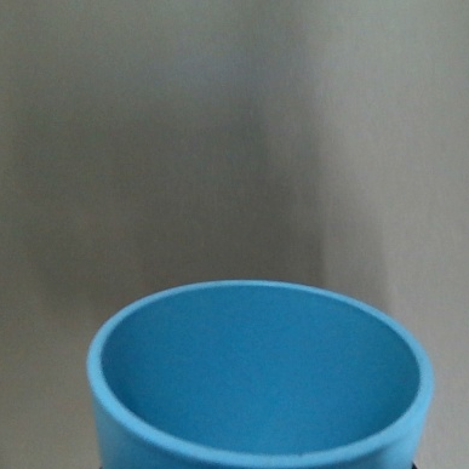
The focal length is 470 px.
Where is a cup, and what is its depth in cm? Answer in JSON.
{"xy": [261, 406], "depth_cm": 15.8}
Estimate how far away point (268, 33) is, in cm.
19.9
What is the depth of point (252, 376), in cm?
15.4
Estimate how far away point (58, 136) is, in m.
0.203
